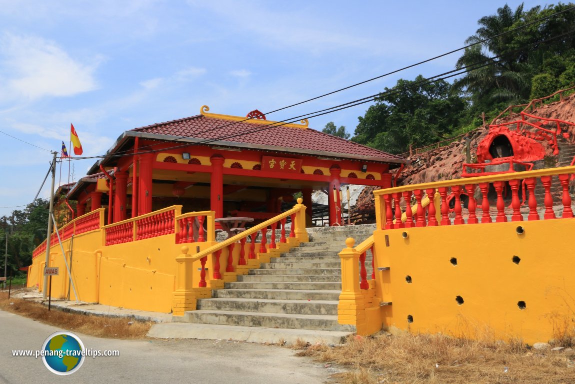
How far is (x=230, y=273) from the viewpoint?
34.4 ft

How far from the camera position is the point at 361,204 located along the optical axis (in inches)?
1077

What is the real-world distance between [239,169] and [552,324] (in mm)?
11175

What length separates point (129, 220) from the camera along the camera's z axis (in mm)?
13641

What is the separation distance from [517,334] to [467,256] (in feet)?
3.85

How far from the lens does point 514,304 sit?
6.46 metres

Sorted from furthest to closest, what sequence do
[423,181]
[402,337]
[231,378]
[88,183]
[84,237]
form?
1. [423,181]
2. [88,183]
3. [84,237]
4. [402,337]
5. [231,378]

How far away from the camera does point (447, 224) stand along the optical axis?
7281mm

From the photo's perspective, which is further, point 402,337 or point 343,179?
point 343,179

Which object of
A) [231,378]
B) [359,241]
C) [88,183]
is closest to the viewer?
[231,378]

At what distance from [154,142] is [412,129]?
1107 inches

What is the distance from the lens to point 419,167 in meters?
28.1

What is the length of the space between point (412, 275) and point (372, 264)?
110cm

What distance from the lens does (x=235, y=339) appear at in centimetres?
762

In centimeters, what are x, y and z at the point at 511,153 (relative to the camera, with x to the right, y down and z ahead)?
(791, -136, 1748)

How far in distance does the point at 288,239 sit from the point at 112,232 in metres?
6.35

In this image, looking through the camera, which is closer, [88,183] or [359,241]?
[359,241]

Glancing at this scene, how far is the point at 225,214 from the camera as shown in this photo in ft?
78.5

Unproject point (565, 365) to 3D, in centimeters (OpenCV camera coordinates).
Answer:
(289, 180, 514)

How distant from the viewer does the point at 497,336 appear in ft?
21.5

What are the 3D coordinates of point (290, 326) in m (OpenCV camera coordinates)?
(0.05, 2.10, 7.71)

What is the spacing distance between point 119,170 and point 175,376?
12654 millimetres
